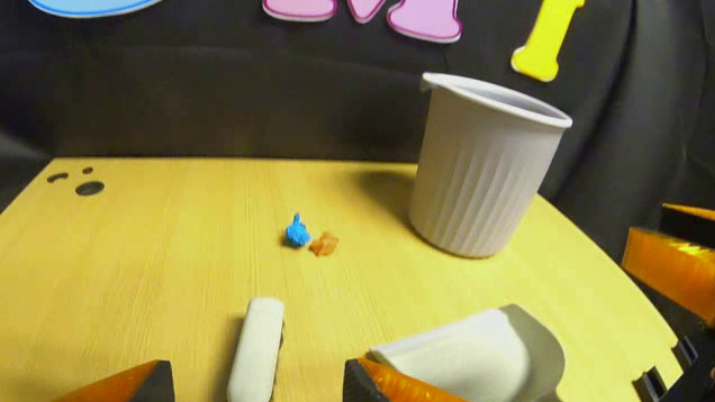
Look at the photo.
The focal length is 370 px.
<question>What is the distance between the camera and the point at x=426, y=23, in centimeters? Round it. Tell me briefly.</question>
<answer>Close to 56 centimeters.</answer>
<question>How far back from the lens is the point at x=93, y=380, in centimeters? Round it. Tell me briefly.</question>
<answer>Approximately 23 centimeters.</answer>
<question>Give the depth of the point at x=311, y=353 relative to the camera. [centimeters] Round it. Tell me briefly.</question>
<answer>Around 34 centimeters.</answer>
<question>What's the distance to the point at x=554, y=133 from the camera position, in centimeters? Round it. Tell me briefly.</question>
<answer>Looks like 41 centimeters.</answer>
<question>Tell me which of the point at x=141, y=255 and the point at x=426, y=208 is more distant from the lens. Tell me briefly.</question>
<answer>I think the point at x=426, y=208.</answer>
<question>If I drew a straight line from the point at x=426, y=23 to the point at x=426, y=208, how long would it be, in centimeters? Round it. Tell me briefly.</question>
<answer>I get 36 centimeters.</answer>
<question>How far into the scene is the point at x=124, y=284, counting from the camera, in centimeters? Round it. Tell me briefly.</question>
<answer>It's about 35 centimeters away.</answer>
